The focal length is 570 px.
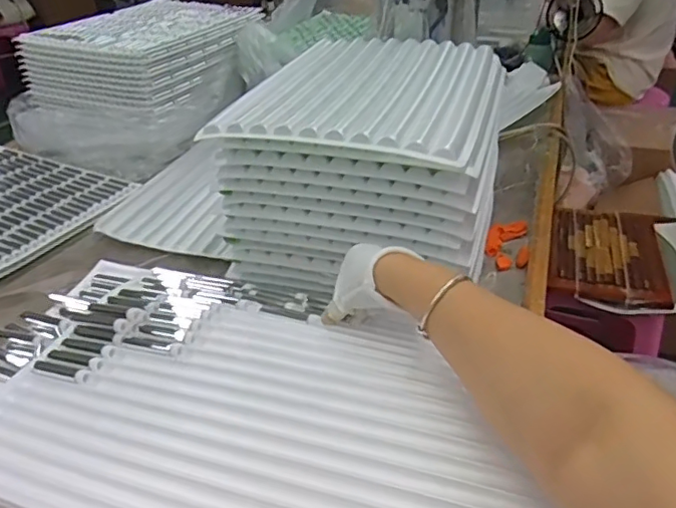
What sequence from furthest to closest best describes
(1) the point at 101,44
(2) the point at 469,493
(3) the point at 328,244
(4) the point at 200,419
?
(1) the point at 101,44
(3) the point at 328,244
(4) the point at 200,419
(2) the point at 469,493

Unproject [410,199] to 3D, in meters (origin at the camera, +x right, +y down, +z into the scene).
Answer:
(0.080, -0.060, 0.627)

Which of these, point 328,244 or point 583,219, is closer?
point 328,244

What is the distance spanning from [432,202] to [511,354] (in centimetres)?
27.3

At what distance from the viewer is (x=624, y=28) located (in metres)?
1.981

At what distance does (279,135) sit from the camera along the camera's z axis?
2.015 feet

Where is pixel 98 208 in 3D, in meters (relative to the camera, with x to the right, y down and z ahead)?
(-0.435, -0.083, 1.034)

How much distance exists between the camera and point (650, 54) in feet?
6.632

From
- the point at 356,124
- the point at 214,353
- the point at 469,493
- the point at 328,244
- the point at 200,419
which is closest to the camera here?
the point at 469,493

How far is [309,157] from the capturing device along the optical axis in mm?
638

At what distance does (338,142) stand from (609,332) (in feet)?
2.914

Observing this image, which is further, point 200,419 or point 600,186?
point 600,186

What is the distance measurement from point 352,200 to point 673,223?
1.046m

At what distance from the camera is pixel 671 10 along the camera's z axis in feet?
6.191

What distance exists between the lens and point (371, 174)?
2.054ft

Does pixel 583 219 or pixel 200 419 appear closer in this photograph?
pixel 200 419

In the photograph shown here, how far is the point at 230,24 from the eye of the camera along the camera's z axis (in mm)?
1357

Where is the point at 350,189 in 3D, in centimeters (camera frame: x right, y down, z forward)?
(1.4, -7.3, 64.4)

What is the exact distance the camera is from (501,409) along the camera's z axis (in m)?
0.367

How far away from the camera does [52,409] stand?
494mm

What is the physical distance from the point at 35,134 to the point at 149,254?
20.76 inches

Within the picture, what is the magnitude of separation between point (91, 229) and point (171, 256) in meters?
0.173

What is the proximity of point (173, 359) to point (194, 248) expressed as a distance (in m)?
0.433
